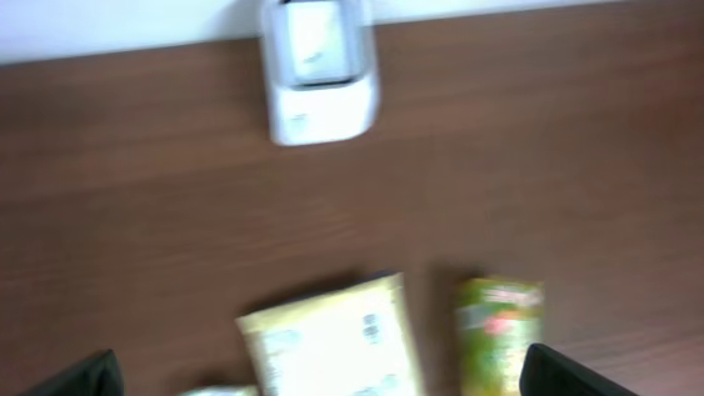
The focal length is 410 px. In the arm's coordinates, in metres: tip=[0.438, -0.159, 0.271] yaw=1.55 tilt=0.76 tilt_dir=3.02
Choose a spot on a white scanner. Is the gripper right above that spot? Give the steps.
White scanner: at (319, 51)
Spot straight below the gripper: (295, 354)
Error right in the image ~ 0.012 m
Error up in the image ~ 0.261 m
Image right, in the arm's axes = (cos(yaw), sin(yaw)) = (cos(1.55), sin(1.55)) = (0.021, 1.000)
Image up, in the arm's axes = (-sin(yaw), cos(yaw)) = (-1.000, 0.021)
Move = error right * image right + error up * image up = 0.012 * (0.021, 1.000) + 0.261 * (-1.000, 0.021) = (-0.261, 0.017) m
Goal = tip + move = (0.438, -0.159) + (-0.261, 0.017) = (0.177, -0.142) m
Length of the move = sqrt((-0.261)**2 + 0.017**2) = 0.262 m
Lined up (within 0.02 m)? 0.262 >= 0.02, so no
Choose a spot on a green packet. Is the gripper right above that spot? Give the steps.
Green packet: at (500, 304)
Spot straight below the gripper: (295, 354)
Error right in the image ~ 0.174 m
Error up in the image ~ 0.043 m
Image right, in the arm's axes = (cos(yaw), sin(yaw)) = (cos(1.55), sin(1.55)) = (0.021, 1.000)
Image up, in the arm's axes = (-sin(yaw), cos(yaw)) = (-1.000, 0.021)
Move = error right * image right + error up * image up = 0.174 * (0.021, 1.000) + 0.043 * (-1.000, 0.021) = (-0.039, 0.175) m
Goal = tip + move = (0.438, -0.159) + (-0.039, 0.175) = (0.399, 0.016) m
Length of the move = sqrt((-0.039)**2 + 0.175**2) = 0.179 m
Lined up (within 0.02 m)? 0.179 >= 0.02, so no
